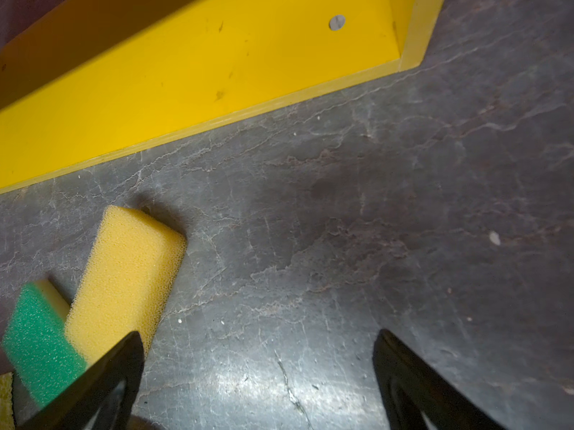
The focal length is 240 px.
sideways alignment to the bright green sponge located at <47, 362> ... 18.6 centimetres left
the yellow sponge located at <135, 257> lateral side relative to the gripper ... Left
end effector approach offset of the yellow sponge located at <135, 257> ... 8.4 centimetres
depth at the bright green sponge located at <47, 362> ... 21.5 centimetres
